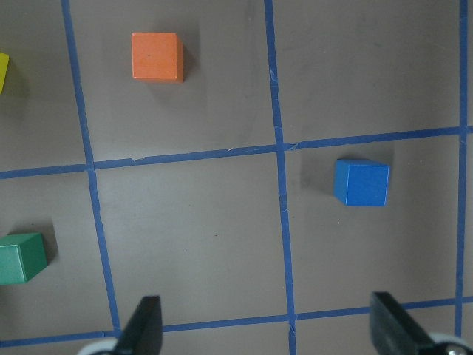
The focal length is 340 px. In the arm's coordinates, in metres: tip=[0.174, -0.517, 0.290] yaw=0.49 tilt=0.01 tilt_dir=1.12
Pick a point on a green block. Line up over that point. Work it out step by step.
Green block: at (22, 251)
Spot straight below the gripper: (245, 198)
Error right in the image ≈ -0.274 m
Error up in the image ≈ -0.052 m
Image right, in the arm's axes = (cos(yaw), sin(yaw)) = (cos(0.49), sin(0.49)) = (0.882, 0.471)
Image up, in the arm's axes = (-sin(yaw), cos(yaw)) = (-0.471, 0.882)
Move = error right × image right + error up × image up = -0.274 × (0.882, 0.471) + (-0.052) × (-0.471, 0.882) = (-0.217, -0.175) m
Goal = tip + move = (0.174, -0.517) + (-0.217, -0.175) = (-0.043, -0.692) m
Distance to move = √((-0.217)² + (-0.175)²) = 0.279 m
Already lined up (within 0.02 m)? 0.279 ≥ 0.02, so no
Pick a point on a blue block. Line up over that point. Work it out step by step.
Blue block: at (362, 180)
Spot straight below the gripper: (245, 198)
Error right in the image ≈ 0.134 m
Error up in the image ≈ 0.027 m
Image right, in the arm's axes = (cos(yaw), sin(yaw)) = (cos(0.49), sin(0.49)) = (0.882, 0.471)
Image up, in the arm's axes = (-sin(yaw), cos(yaw)) = (-0.471, 0.882)
Move = error right × image right + error up × image up = 0.134 × (0.882, 0.471) + 0.027 × (-0.471, 0.882) = (0.105, 0.087) m
Goal = tip + move = (0.174, -0.517) + (0.105, 0.087) = (0.279, -0.430) m
Distance to move = √(0.105² + 0.087²) = 0.136 m
Already lined up (within 0.02 m)? 0.136 ≥ 0.02, so no
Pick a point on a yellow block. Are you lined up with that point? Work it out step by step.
Yellow block: at (4, 58)
Spot straight below the gripper: (245, 198)
Error right in the image ≈ -0.287 m
Error up in the image ≈ 0.179 m
Image right, in the arm's axes = (cos(yaw), sin(yaw)) = (cos(0.49), sin(0.49)) = (0.882, 0.471)
Image up, in the arm's axes = (-sin(yaw), cos(yaw)) = (-0.471, 0.882)
Move = error right × image right + error up × image up = -0.287 × (0.882, 0.471) + 0.179 × (-0.471, 0.882) = (-0.337, 0.023) m
Goal = tip + move = (0.174, -0.517) + (-0.337, 0.023) = (-0.163, -0.494) m
Distance to move = √((-0.337)² + 0.023²) = 0.338 m
Lined up (within 0.02 m)? 0.338 ≥ 0.02, so no
